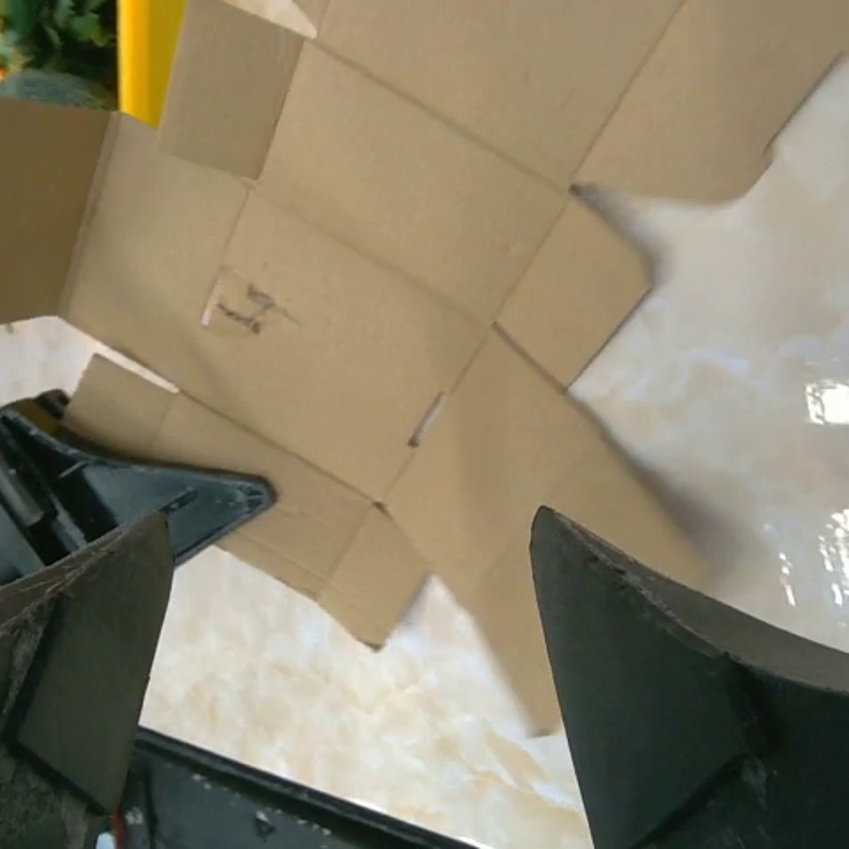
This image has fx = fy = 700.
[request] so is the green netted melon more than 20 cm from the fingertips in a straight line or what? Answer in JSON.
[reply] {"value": true}
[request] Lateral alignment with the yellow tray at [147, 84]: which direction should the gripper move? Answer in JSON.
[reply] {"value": "left"}
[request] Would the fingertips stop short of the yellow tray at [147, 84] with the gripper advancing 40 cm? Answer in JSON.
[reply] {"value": false}
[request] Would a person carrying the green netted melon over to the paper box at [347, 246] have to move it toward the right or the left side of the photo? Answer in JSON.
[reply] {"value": "right"}
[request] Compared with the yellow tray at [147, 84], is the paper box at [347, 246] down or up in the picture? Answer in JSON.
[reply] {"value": "down"}
